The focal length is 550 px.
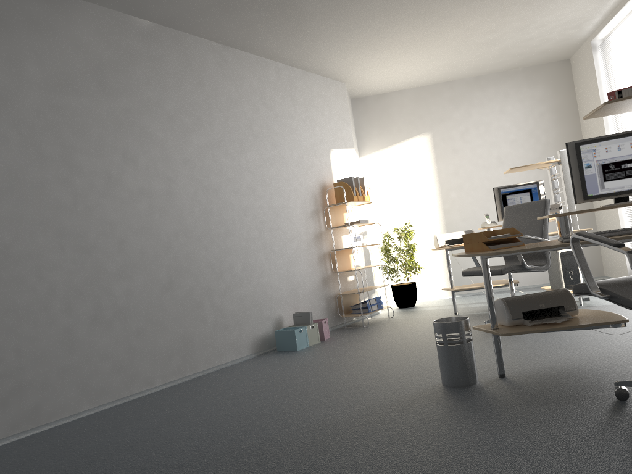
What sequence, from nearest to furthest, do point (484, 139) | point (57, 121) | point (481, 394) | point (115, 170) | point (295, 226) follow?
point (481, 394)
point (57, 121)
point (115, 170)
point (295, 226)
point (484, 139)

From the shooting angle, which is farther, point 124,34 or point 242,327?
point 242,327

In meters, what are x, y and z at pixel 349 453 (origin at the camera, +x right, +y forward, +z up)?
(0.14, 2.31, -0.92)

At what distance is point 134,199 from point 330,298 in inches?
105

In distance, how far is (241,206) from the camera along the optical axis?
205 inches

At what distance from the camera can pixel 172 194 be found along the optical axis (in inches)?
179

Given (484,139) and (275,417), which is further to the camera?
(484,139)

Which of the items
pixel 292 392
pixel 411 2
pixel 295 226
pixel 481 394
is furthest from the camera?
pixel 295 226

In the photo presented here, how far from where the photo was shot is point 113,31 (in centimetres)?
430

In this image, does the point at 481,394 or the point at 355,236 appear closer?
the point at 481,394

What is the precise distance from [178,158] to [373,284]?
3257 millimetres

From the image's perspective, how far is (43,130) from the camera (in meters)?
3.73

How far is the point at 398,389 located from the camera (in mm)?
3226

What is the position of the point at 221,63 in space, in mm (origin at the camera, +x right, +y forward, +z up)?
(-907, 5240, 1657)

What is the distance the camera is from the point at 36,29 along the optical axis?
378 cm

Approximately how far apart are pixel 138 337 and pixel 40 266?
900mm

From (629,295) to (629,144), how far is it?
1324 millimetres

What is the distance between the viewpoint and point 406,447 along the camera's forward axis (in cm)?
229

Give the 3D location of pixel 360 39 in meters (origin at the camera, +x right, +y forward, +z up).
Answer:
(0.46, 5.65, 2.04)

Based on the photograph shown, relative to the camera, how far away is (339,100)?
6.90 m

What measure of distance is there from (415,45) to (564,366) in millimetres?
4069

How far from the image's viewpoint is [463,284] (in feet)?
24.9

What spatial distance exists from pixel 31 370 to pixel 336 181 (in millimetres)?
4033
